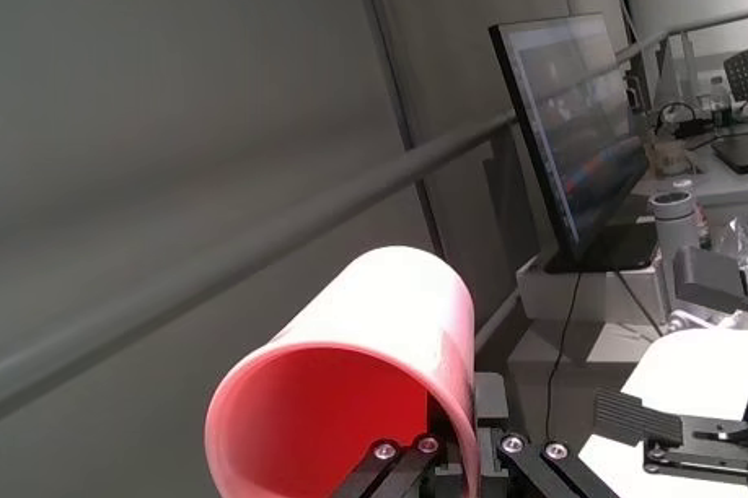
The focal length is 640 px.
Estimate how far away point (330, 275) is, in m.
1.085
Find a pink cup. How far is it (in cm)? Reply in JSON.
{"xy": [347, 376], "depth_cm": 21.3}
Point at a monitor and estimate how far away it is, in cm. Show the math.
Pixel: (579, 124)
Opposite edges: (546, 20), (610, 217)
Span in the image = √((610 − 546)² + (217 − 20)²) = 207 px
Physical span ≈ 36.8 cm
Depth = focal length × physical span ÷ span in the image = 640 × 36.8 ÷ 207 = 113.8 cm
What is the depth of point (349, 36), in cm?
121.2
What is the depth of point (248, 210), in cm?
95.9
